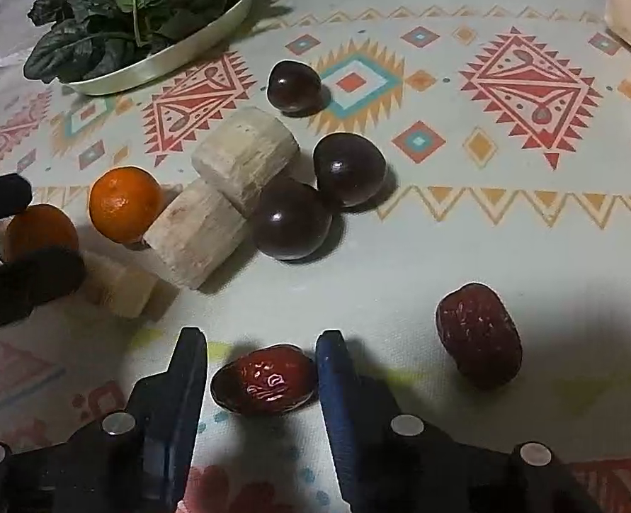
> The surface at (x=610, y=117) to the surface at (x=216, y=55), how far? Report lengths in inches. Leave out the unit.
9.2
> need distance the surface at (x=277, y=26) to the surface at (x=484, y=122)
Report lengths in inches. Leave out the unit.
6.4
> How much further away from here is the surface at (x=277, y=26) than the surface at (x=430, y=448)? Report lengths in inches. Leave out the unit.
7.4
> Which is further into the scene, the surface at (x=610, y=117) or the surface at (x=216, y=55)?
surface at (x=216, y=55)
